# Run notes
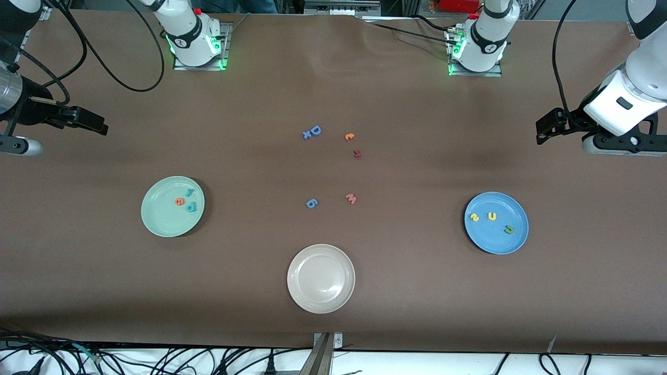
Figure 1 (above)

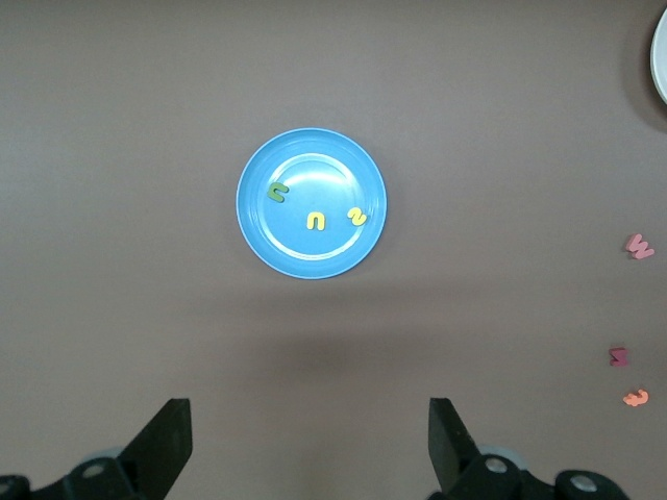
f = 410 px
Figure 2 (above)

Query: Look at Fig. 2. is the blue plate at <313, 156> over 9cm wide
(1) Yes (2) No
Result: 1
